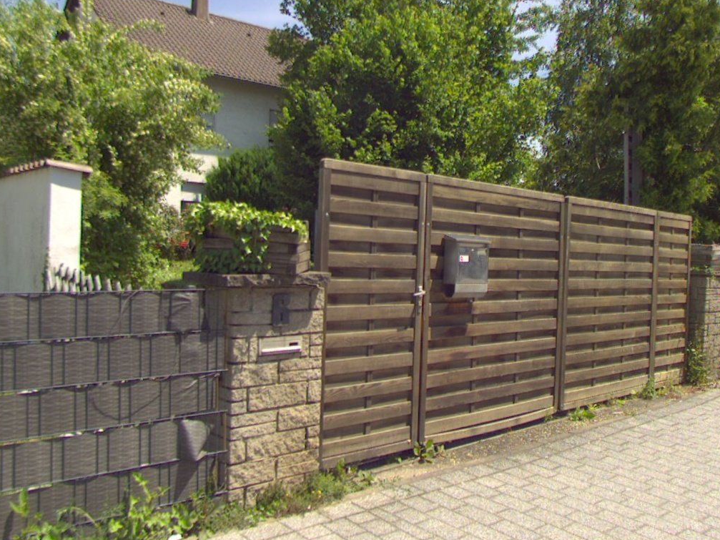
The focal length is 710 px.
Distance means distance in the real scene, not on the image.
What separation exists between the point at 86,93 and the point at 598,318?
6.63 m

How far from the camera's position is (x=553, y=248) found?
5.96 m

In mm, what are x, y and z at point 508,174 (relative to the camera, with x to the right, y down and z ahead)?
(3133, -1947, 14977)

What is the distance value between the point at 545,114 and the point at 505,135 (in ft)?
2.64

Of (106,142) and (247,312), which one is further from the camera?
(106,142)

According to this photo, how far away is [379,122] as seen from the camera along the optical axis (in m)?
14.4

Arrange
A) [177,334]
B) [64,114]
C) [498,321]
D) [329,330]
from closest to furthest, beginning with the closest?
[177,334] → [329,330] → [498,321] → [64,114]

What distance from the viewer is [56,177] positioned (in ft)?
20.7

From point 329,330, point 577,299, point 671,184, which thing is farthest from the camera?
point 671,184

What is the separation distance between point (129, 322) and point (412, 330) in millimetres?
2048

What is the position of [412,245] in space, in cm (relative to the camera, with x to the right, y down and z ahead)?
(36, -16, 478)

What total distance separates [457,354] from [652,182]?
4843 mm

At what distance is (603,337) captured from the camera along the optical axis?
6540 millimetres

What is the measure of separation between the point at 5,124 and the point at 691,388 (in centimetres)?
808

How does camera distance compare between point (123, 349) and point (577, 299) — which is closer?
point (123, 349)

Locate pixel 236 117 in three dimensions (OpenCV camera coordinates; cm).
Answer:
(-424, -505, 2434)

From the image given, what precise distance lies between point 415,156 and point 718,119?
6.50m

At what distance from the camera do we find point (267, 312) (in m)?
3.77

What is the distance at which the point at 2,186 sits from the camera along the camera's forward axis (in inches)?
307

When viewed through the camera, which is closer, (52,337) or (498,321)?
(52,337)

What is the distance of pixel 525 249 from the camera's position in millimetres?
5668

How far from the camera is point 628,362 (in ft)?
22.8

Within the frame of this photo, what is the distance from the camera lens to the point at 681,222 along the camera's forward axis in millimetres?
7726
